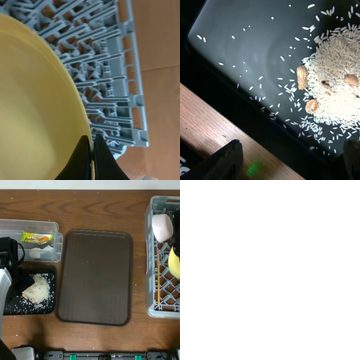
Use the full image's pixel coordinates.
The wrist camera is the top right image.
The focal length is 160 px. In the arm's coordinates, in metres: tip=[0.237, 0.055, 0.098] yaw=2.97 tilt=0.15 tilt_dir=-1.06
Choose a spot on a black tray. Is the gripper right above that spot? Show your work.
Black tray: at (246, 40)
Spot straight below the gripper: (299, 89)
Offset right in the image ~ -0.061 m
Offset up in the image ~ 0.055 m
Image right, in the arm's axes = (cos(yaw), sin(yaw)) = (cos(2.97), sin(2.97)) = (-0.985, 0.171)
Image up, in the arm's axes = (-sin(yaw), cos(yaw)) = (-0.171, -0.985)
Move = offset right * image right + offset up * image up = -0.061 * (-0.985, 0.171) + 0.055 * (-0.171, -0.985) = (0.051, -0.065) m
New position = tip + move = (0.237, 0.055) + (0.051, -0.065) = (0.288, -0.010) m
Distance to move = sqrt(0.051**2 + (-0.065)**2) = 0.083 m
Lined up (within 0.02 m)? 0.083 >= 0.02, so no
